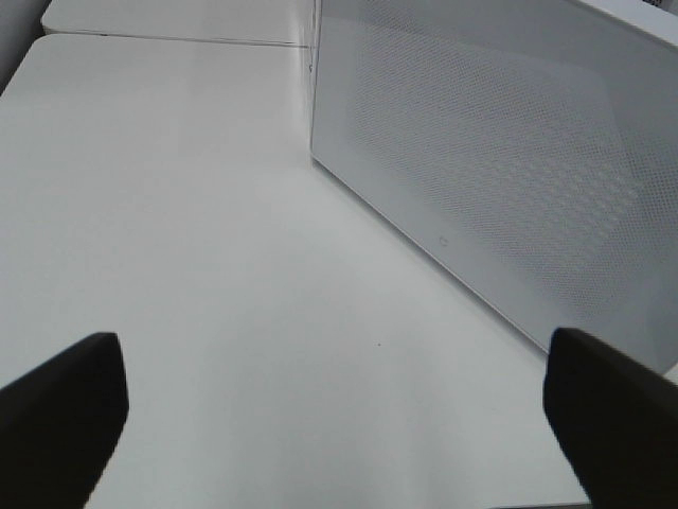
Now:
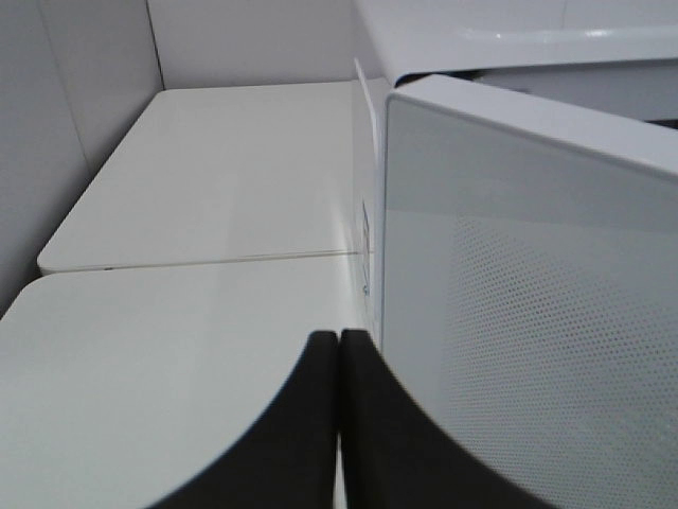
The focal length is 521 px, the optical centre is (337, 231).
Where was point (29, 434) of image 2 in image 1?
[62, 134]
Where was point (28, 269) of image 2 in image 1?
[31, 29]
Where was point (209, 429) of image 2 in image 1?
[194, 143]
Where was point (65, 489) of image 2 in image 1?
[96, 164]
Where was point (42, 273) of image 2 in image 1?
[46, 31]
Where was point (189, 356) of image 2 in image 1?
[176, 101]
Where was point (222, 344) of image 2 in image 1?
[202, 96]
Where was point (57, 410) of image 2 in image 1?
[81, 123]
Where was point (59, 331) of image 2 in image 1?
[71, 74]
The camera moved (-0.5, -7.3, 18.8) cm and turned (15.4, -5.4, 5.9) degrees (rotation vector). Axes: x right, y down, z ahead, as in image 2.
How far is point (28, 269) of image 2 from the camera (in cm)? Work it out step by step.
Match in image 1: (31, 29)
Lens distortion: small
With the camera's turn undone = (31, 29) rotated by (-15.4, 5.4, -5.9) degrees = (98, 210)
Disparity in x = 98 - 28 = 70 px
Pixels from centre = 98 - 337 = -239 px
Depth = (focal length × move right - pixels from centre × move ahead) / disparity = (521 × (-0.5) - (-239) × 18.8) / 70 = (-260.5 - (-4493.2)) / 70 = 4232.7 / 70 = 60.5 cm
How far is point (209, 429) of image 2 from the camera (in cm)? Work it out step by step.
Match in image 1: (194, 143)
Lens distortion: small
With the camera's turn undone = (194, 143) rotated by (-15.4, 5.4, -5.9) degrees = (246, 297)
Disparity in y = 297 - 429 = -132 px
Pixels from centre = 297 - 231 = 66 px
Depth = (focal length × move down - pixels from centre × move ahead) / disparity = (521 × (-7.3) - 66 × 18.8) / (-132) = (-3803.3 - 1240.8) / (-132) = -5044.1 / (-132) = 38.2 cm
